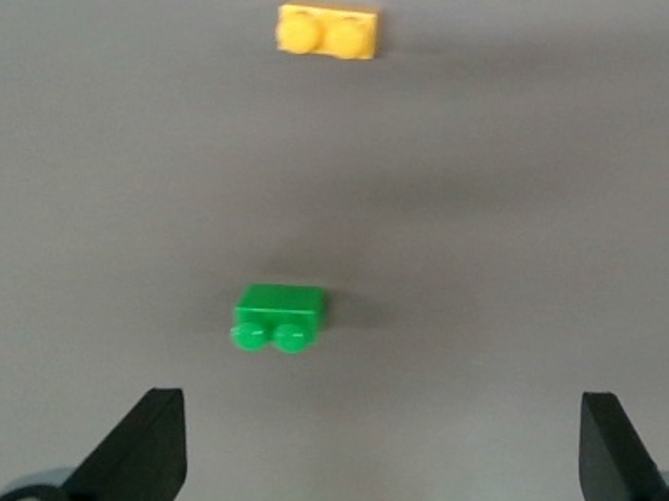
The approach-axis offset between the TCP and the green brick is 35.2cm.
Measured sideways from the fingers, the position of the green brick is 10.3cm left.
